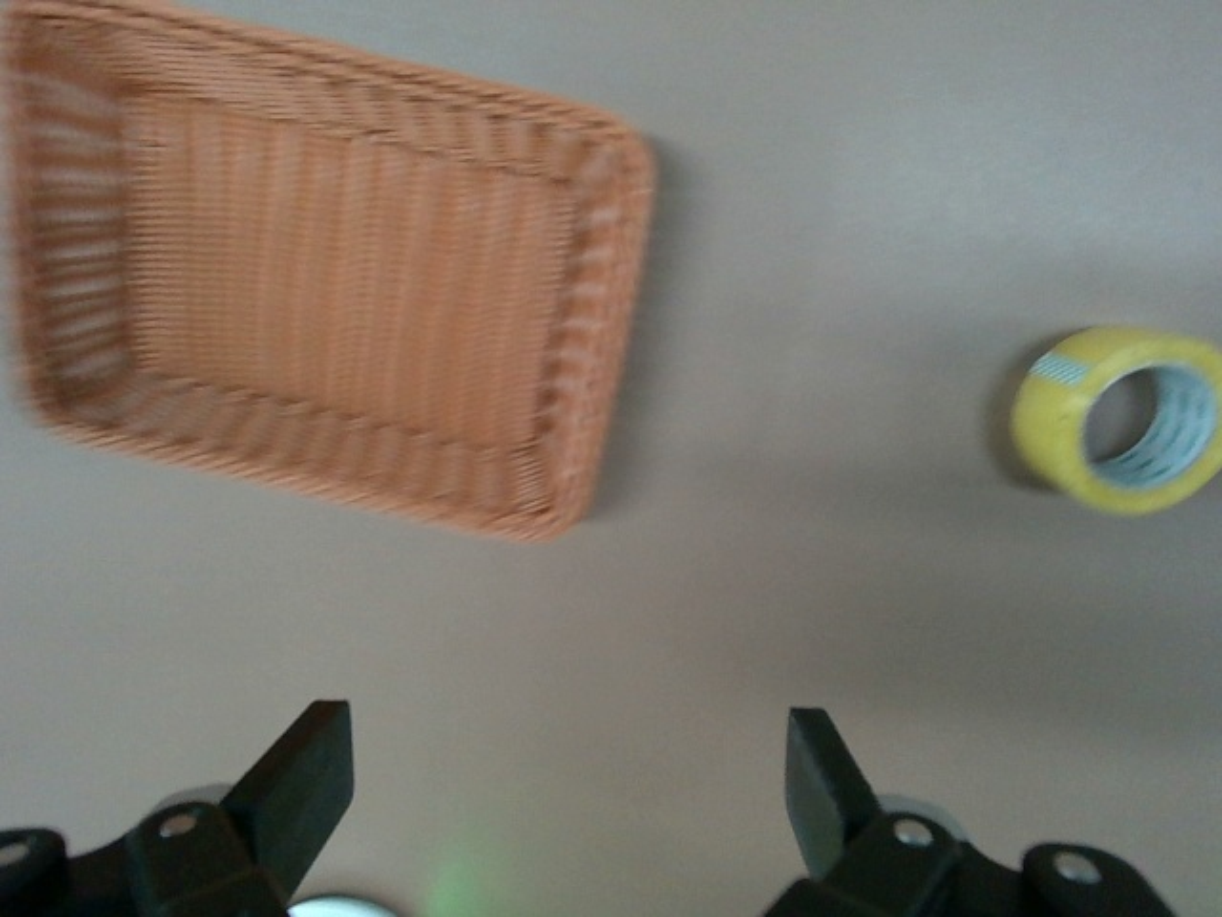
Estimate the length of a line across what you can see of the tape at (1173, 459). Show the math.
Physical span ≈ 11.4 cm
Edge pixels: (1116, 327), (1116, 512)
Apparent span = 512 − 327 = 185 px
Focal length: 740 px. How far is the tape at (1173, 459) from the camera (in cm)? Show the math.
Depth = focal length × physical span / apparent span = 740 × 11.4 / 185 = 45.6 cm
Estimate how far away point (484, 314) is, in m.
0.464
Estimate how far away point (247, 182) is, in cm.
44.4
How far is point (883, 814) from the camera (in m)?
0.112
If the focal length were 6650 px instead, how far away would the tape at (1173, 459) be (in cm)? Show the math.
Depth = focal length × physical span / apparent span = 6650 × 11.4 / 185 = 409.8 cm
